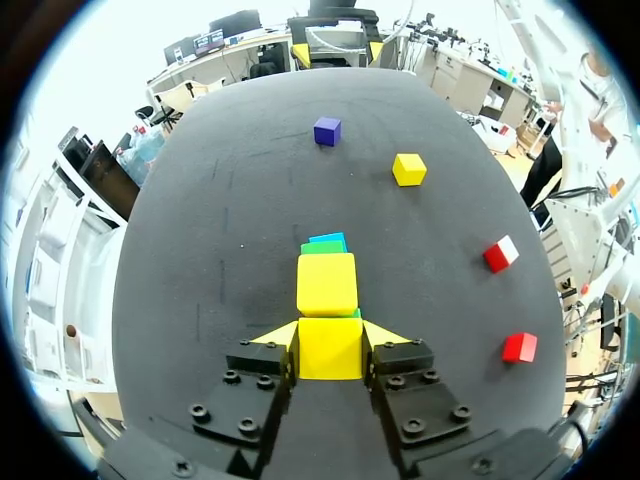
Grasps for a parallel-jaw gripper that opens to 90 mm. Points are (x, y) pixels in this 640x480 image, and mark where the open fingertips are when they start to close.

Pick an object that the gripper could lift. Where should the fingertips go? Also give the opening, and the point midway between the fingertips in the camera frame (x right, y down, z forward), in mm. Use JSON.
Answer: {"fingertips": [[310, 133], [345, 139]], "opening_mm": 54, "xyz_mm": [-3, -160, 283]}

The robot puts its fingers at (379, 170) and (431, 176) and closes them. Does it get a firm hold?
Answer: Yes

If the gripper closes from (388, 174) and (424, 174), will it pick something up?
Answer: Yes

